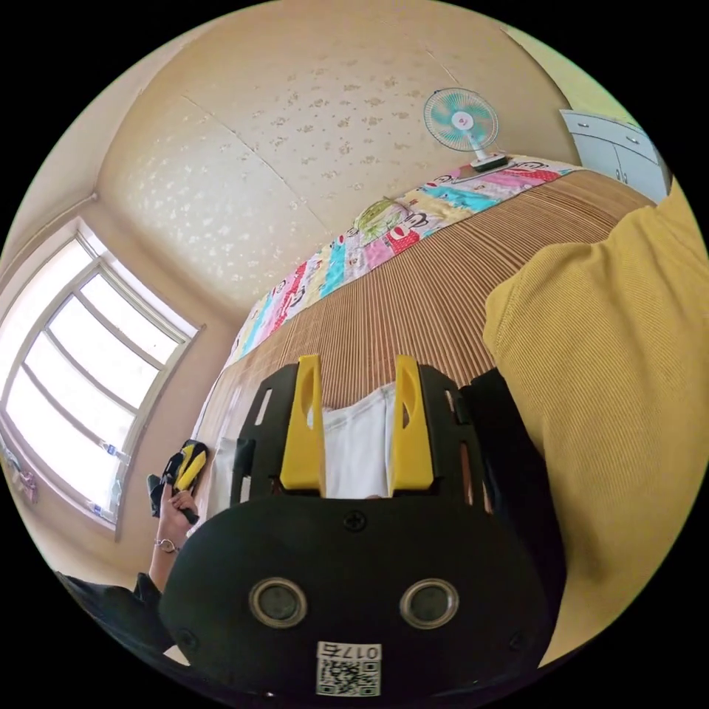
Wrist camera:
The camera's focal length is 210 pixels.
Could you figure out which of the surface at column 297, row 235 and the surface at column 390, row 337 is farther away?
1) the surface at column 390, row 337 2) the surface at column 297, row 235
2
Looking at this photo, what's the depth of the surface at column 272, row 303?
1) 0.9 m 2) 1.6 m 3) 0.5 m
2
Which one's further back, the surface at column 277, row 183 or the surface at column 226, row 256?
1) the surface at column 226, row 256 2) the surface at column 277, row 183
1
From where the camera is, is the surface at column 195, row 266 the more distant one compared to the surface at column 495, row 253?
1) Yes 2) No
1
